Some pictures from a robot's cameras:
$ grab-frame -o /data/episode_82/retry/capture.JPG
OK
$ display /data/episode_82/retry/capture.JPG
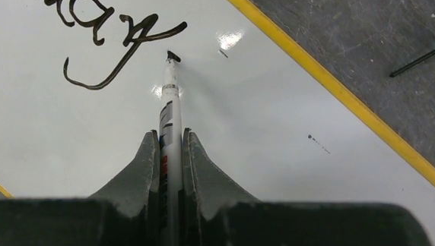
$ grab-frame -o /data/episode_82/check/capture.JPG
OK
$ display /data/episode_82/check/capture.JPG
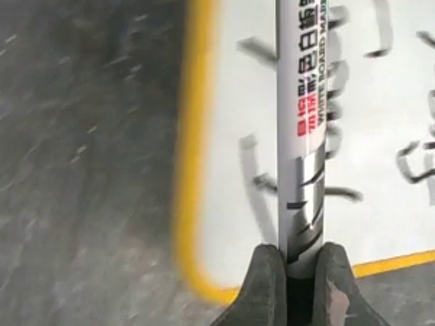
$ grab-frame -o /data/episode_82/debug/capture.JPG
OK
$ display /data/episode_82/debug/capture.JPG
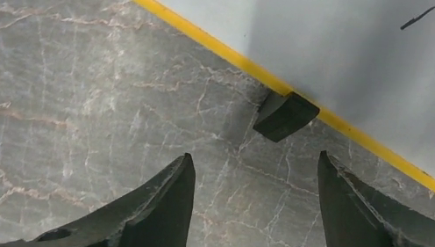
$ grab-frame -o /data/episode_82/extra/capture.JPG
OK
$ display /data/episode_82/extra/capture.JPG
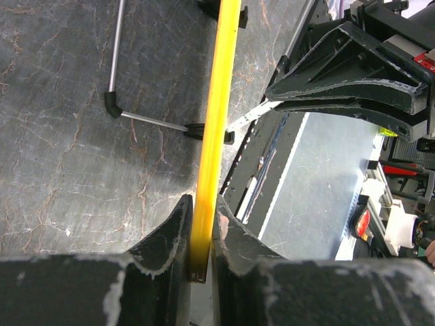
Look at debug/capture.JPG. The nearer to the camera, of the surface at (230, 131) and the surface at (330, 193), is the surface at (330, 193).
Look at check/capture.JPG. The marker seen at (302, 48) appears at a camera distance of 12.2 cm.
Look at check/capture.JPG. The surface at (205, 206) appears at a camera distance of 21.3 cm.
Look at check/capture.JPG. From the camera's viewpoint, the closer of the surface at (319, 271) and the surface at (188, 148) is the surface at (319, 271).
